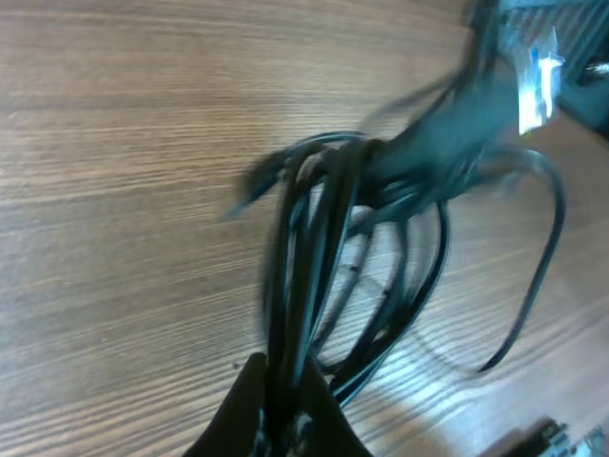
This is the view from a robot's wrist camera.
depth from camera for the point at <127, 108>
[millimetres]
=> About 257 mm.
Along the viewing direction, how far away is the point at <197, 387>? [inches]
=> About 11.0 in.
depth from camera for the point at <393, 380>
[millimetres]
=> About 382 mm.
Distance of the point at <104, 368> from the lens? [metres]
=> About 0.248 m.
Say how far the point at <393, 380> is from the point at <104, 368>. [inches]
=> About 9.9 in.
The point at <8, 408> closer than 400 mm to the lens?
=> Yes.
